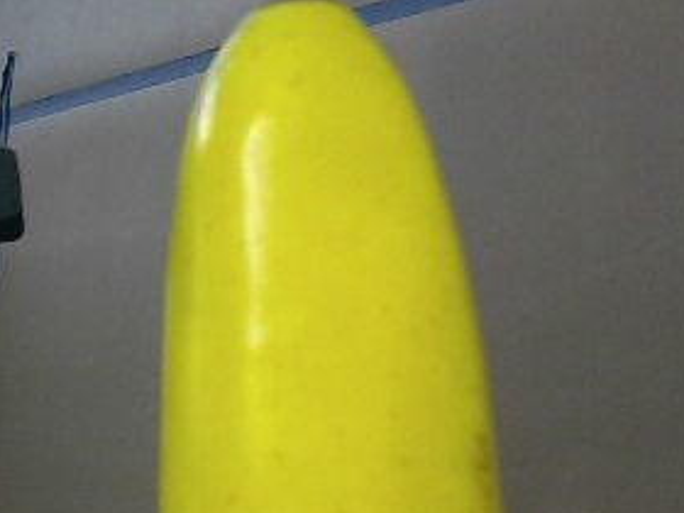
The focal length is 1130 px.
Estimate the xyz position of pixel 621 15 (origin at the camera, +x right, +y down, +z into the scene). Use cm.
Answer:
(9.8, -8.4, 42.2)

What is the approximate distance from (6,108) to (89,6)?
0.249 feet

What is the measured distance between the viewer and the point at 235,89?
0.138 metres

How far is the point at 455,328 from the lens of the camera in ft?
0.414

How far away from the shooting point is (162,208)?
0.536m

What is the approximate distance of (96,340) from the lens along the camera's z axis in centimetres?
54.4

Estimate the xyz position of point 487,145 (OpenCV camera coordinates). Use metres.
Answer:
(0.054, -0.041, 0.442)

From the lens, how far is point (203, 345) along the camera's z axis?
122mm

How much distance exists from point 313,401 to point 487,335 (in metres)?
0.314

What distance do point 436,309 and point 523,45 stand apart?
0.333 meters

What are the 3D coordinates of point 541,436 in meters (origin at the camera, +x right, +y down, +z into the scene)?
(0.070, 0.064, 0.403)

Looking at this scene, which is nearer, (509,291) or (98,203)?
(509,291)

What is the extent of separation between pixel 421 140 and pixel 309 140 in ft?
0.055

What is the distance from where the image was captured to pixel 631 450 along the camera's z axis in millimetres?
383

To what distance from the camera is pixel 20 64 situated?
0.621 metres

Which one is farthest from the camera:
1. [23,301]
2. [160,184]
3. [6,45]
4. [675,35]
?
[6,45]

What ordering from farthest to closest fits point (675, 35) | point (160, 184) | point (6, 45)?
point (6, 45) → point (160, 184) → point (675, 35)

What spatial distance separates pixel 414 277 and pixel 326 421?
2.0 centimetres

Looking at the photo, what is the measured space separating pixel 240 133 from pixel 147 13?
1.502ft

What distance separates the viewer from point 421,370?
0.120 m

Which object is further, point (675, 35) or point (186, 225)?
point (675, 35)

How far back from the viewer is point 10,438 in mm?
565

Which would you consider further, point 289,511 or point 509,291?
point 509,291
